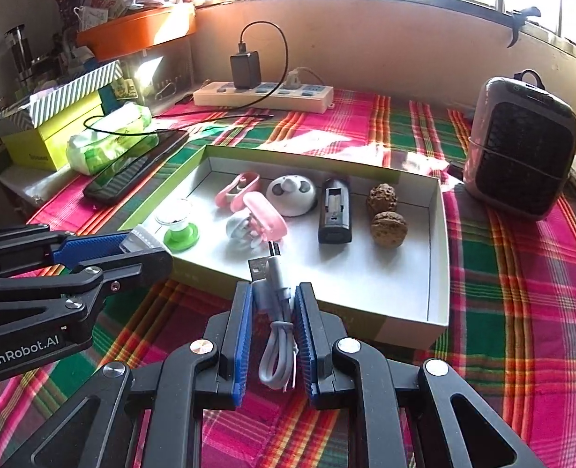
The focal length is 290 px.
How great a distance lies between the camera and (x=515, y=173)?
209 mm

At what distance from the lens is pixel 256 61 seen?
1.445ft

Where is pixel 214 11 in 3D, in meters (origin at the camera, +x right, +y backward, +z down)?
(-0.157, -0.491, -0.496)

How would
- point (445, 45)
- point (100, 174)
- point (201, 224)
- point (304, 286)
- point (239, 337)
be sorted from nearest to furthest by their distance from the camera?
point (239, 337) < point (304, 286) < point (201, 224) < point (100, 174) < point (445, 45)

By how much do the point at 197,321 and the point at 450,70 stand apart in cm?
56.1

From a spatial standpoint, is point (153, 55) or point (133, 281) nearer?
point (133, 281)

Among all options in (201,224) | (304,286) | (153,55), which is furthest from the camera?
(153,55)

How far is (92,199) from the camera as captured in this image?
0.292m

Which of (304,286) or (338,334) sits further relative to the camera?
(304,286)

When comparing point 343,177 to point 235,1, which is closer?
point 343,177

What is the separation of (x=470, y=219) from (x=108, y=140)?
45.9 centimetres

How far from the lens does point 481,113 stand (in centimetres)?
21.3

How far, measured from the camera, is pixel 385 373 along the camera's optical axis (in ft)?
0.226

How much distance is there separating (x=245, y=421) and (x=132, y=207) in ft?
0.802

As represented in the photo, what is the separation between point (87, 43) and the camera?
41.8 centimetres

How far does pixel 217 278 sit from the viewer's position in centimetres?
17.7

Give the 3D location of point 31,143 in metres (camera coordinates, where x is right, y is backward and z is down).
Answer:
(-0.453, -0.340, -0.155)

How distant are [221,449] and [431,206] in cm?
25.1

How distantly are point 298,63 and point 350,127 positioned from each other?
25.1 cm

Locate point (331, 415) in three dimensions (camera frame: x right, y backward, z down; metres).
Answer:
(0.026, -0.141, 0.105)

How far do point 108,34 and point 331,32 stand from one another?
445mm

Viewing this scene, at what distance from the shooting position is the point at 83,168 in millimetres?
327

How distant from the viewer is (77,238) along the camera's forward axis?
0.423ft
